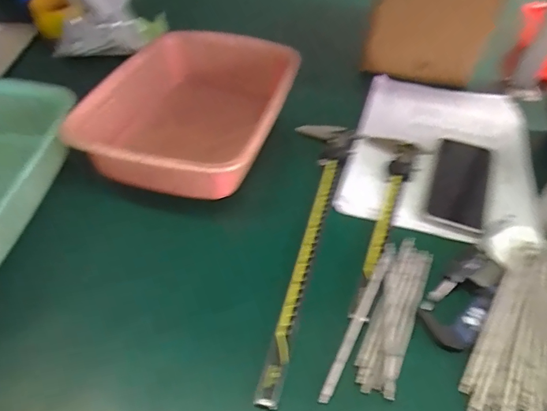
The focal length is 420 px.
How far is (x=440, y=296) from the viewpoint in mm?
408

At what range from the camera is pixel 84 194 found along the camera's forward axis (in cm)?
45.2

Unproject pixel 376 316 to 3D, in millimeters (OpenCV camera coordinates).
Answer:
(97, 105, 394)

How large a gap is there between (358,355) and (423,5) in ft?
1.818

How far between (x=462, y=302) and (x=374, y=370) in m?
0.114

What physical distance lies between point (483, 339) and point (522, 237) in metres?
0.133

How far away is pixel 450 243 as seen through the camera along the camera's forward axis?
46.2 centimetres

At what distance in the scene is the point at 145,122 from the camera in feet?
1.804

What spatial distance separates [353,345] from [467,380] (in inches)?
3.86

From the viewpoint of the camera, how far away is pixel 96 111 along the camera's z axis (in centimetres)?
48.3

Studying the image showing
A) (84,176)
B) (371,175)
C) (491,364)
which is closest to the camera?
(491,364)

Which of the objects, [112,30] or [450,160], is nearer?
[112,30]

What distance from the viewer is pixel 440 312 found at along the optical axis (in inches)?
15.47

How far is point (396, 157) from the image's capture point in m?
0.533

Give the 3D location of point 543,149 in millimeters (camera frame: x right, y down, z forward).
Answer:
(391, -82, 607)

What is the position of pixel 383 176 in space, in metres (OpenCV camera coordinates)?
(0.137, -0.036, 0.521)

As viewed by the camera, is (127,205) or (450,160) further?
(450,160)

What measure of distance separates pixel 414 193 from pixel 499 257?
0.122 metres

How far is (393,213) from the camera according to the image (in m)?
0.485

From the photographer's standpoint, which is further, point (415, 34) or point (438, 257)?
point (415, 34)

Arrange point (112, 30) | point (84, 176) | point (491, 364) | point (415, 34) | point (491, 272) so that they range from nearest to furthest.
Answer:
1. point (491, 364)
2. point (491, 272)
3. point (84, 176)
4. point (112, 30)
5. point (415, 34)

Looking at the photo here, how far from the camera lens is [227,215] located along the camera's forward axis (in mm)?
502

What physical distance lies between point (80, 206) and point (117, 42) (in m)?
0.302
